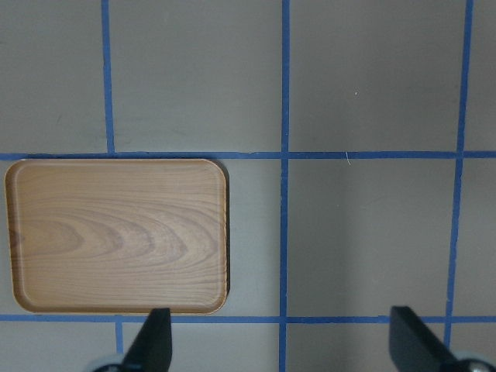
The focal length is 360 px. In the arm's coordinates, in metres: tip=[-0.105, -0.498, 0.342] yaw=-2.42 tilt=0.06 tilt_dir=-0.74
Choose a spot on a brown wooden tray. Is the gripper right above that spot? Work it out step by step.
Brown wooden tray: pixel (119, 235)
Going straight down, the gripper lands at: (262, 213)
Gap right in the picture ≈ -0.204 m
Gap up in the picture ≈ -0.028 m
Picture right, in the arm's axes = (cos(yaw), sin(yaw)) = (cos(-2.42), sin(-2.42)) = (-0.751, -0.661)
Picture up, in the arm's axes = (-sin(yaw), cos(yaw)) = (0.661, -0.751)
Move = gap right · picture right + gap up · picture up = -0.204 · (-0.751, -0.661) + (-0.028) · (0.661, -0.751) = (0.135, 0.156) m
New position = tip + move = (-0.105, -0.498) + (0.135, 0.156) = (0.030, -0.342) m
Distance to move = √(0.135² + 0.156²) = 0.206 m
Lined up (within 0.02 m)? 0.206 ≥ 0.02, so no
